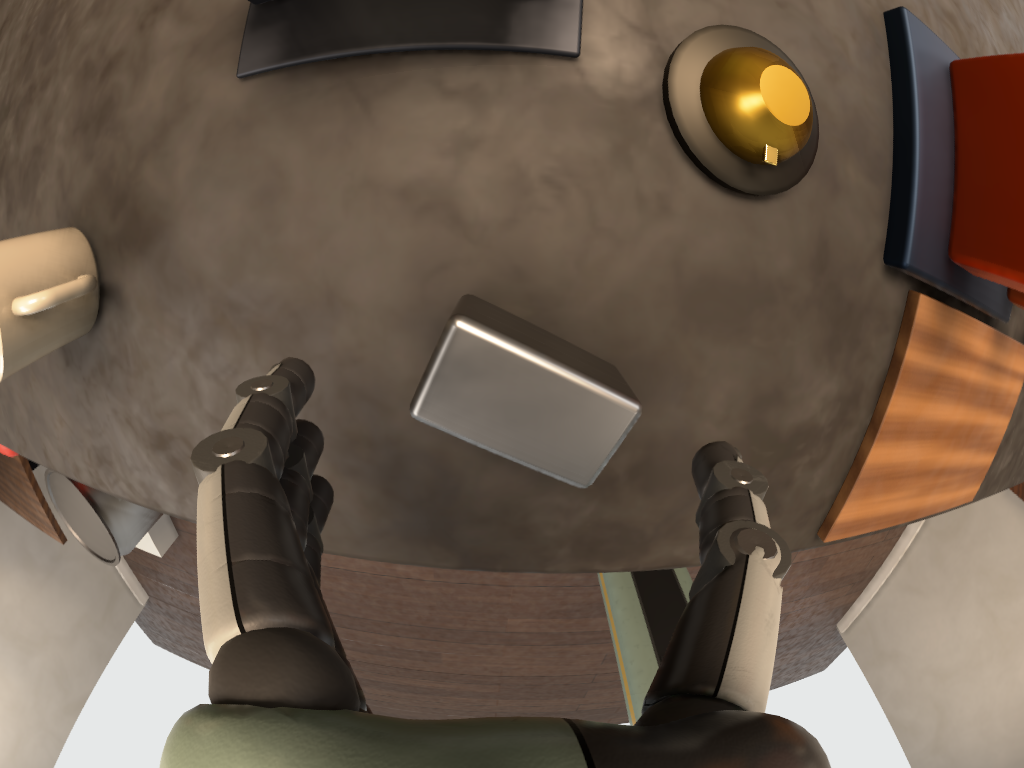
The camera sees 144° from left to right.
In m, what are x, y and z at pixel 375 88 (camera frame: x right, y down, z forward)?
(-0.065, -0.142, 0.151)

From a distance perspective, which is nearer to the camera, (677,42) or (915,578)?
(677,42)

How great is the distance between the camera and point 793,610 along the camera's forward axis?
1849 mm

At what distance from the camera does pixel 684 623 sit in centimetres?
6.8

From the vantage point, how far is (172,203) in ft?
0.54

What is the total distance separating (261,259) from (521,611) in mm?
1849

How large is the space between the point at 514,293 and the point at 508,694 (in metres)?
2.73

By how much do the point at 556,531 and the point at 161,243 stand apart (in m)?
0.32

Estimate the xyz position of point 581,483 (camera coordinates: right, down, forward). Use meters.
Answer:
(0.031, 0.045, 0.178)

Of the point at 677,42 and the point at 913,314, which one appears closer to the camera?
the point at 677,42

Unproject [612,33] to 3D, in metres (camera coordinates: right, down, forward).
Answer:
(0.049, -0.170, 0.141)

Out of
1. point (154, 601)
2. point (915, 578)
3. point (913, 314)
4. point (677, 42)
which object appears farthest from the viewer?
point (154, 601)

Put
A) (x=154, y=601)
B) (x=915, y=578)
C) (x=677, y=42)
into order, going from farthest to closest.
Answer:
1. (x=154, y=601)
2. (x=915, y=578)
3. (x=677, y=42)

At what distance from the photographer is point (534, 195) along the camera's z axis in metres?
0.17

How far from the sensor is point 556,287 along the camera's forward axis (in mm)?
193

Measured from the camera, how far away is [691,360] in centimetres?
20.9

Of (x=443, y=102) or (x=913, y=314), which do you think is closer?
(x=443, y=102)

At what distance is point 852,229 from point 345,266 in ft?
0.97

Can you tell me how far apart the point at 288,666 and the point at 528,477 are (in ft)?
0.69

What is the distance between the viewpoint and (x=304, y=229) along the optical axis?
17.8 centimetres

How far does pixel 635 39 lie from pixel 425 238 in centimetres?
14.8

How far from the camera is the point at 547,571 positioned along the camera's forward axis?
27.2 centimetres

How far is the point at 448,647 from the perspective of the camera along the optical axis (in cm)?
179.1
